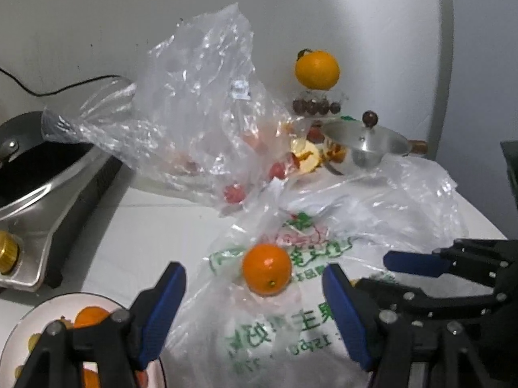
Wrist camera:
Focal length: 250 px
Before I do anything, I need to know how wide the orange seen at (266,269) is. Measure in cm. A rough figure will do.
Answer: 4
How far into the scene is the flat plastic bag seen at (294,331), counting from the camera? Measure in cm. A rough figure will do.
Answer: 18
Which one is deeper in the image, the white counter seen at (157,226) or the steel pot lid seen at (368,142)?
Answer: steel pot lid
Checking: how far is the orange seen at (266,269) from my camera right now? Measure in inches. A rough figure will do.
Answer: 8
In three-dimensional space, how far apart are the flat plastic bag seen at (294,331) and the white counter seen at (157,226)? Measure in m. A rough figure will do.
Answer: 0.21
